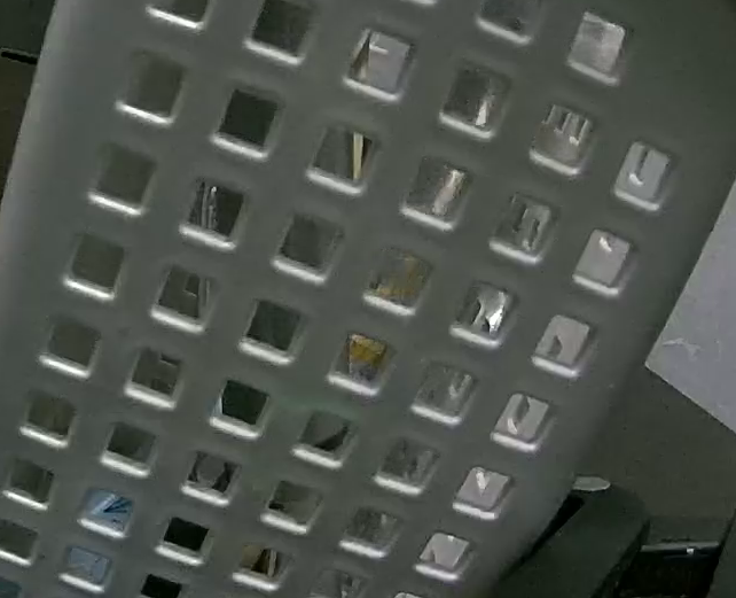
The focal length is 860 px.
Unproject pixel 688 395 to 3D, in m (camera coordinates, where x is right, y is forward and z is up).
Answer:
(0.228, 0.580, -0.068)

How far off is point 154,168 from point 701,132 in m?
0.06

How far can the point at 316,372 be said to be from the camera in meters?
0.10

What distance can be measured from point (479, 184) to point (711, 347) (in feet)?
1.76

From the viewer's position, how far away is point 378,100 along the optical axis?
8.5cm

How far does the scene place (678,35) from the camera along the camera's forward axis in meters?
0.08

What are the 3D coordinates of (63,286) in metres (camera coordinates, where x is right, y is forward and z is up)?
(-0.033, 0.089, 0.001)

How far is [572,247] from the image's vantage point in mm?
92

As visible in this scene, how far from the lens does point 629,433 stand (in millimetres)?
439

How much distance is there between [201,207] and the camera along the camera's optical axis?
0.289ft

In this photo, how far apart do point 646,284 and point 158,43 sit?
0.191ft

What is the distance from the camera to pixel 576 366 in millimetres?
97

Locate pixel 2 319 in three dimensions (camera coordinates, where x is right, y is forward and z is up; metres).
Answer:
(-0.040, 0.090, -0.003)

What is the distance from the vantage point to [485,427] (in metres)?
0.10

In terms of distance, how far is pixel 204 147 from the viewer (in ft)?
0.28
